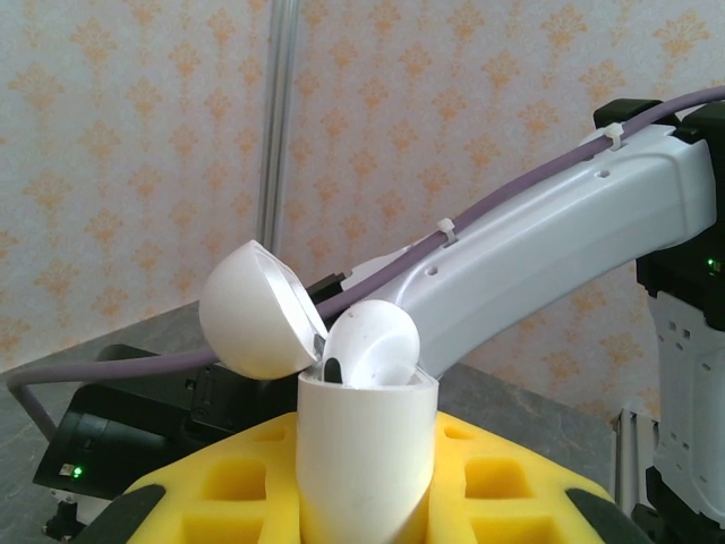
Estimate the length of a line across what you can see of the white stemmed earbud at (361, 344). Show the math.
Actual span: about 1.5 cm
Edges: (325, 344), (419, 344)
Apparent span = 419 - 325 = 94 px
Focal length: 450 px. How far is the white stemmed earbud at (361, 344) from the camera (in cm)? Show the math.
Distance from the camera = focal length * actual span / apparent span = 450 * 1.5 / 94 = 7.2 cm
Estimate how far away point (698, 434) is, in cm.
30.6
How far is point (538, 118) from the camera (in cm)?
66.3
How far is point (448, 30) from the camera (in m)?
0.70
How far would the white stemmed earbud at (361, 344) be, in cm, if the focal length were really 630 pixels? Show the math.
Distance from the camera = focal length * actual span / apparent span = 630 * 1.5 / 94 = 10.1 cm
